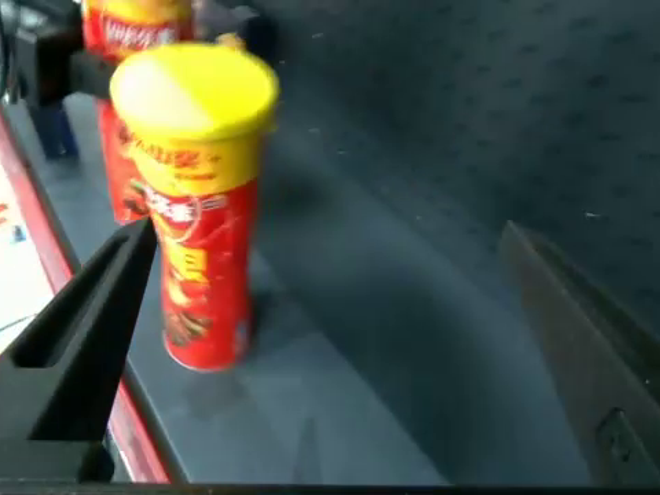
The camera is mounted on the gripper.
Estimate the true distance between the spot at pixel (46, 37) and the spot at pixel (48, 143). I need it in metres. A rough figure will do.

0.20m

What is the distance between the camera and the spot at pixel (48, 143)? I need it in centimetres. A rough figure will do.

45cm

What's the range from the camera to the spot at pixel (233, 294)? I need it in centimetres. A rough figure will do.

28cm

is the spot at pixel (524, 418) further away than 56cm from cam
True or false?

False

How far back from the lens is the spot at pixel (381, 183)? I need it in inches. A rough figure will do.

19in

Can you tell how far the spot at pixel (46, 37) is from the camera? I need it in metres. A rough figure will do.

0.29m

